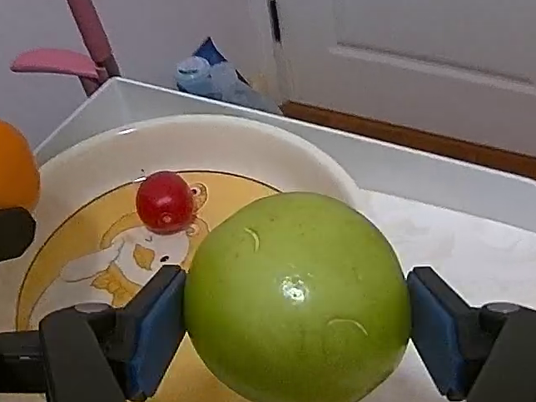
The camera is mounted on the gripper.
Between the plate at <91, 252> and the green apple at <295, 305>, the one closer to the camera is the green apple.
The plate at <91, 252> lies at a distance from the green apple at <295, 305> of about 226 mm.
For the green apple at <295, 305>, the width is 46 mm.
